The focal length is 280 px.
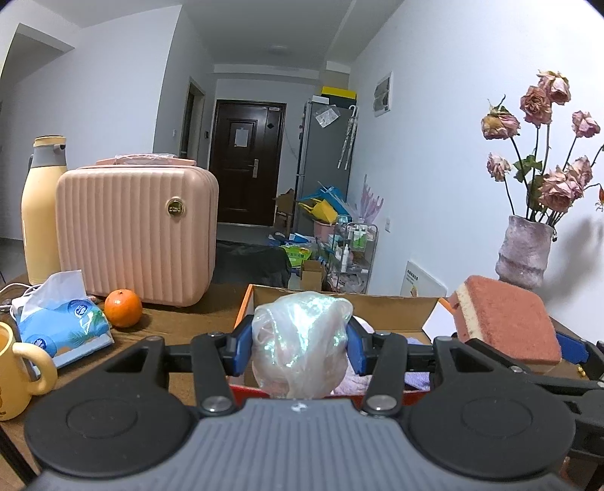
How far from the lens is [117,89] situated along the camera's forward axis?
6.584ft

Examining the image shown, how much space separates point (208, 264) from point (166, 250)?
0.083 m

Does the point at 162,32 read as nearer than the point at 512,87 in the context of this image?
No

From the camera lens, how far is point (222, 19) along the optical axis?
7.458 ft

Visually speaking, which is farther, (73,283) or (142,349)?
(73,283)

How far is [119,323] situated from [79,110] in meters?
3.044

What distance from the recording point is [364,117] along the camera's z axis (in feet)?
8.336

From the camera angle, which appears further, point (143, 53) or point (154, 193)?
point (143, 53)

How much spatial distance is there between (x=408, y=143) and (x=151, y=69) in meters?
2.395

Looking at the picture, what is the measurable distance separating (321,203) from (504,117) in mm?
2380

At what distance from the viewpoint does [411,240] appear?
5.091ft

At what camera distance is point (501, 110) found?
31.8cm

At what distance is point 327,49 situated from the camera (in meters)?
3.004

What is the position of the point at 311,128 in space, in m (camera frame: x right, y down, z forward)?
(0.116, -1.308, 2.792)

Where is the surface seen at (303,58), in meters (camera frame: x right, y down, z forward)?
(0.044, -2.805, 3.395)

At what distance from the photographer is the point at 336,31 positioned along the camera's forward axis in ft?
8.161

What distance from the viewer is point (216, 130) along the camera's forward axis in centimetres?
429.0

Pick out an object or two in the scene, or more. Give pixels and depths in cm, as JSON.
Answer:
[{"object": "crumpled plastic bag", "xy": [302, 340], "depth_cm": 11.9}]
